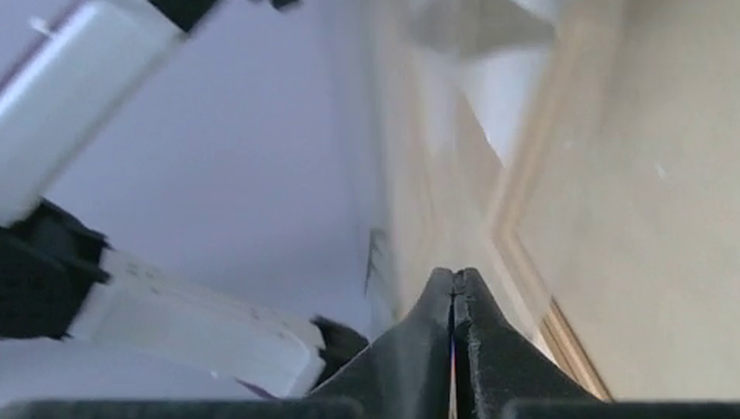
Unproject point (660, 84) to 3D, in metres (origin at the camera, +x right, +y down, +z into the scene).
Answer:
(0.169, -0.073, 0.373)

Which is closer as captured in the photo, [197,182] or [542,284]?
[542,284]

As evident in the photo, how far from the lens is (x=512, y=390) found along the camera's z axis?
80mm

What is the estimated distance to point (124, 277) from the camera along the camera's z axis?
1.745 feet

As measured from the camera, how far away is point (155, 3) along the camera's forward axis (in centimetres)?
43.3

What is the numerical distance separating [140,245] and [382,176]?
0.309m

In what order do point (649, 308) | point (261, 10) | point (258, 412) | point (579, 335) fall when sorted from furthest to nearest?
1. point (261, 10)
2. point (579, 335)
3. point (649, 308)
4. point (258, 412)

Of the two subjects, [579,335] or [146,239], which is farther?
[146,239]

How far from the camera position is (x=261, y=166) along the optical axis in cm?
85.4

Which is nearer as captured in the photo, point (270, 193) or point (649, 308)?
point (649, 308)

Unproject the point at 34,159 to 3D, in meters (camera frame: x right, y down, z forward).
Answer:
(-0.215, -0.033, 0.466)

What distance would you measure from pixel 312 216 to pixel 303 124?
4.85 inches

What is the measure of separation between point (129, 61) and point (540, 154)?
0.291 m

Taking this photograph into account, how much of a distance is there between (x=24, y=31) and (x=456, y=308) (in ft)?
2.488

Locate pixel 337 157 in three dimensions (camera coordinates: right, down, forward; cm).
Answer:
(-3.8, -6.6, 87.1)

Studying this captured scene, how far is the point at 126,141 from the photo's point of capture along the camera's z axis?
807 mm

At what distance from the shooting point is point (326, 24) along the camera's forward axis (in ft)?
2.642

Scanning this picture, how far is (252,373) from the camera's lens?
1.922 feet

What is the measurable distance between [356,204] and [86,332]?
1.416 feet

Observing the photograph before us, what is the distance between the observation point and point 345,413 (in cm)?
3.6

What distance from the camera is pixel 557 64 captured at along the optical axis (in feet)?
1.527

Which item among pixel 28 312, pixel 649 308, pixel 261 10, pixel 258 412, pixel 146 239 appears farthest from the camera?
pixel 146 239

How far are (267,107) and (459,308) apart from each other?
738mm
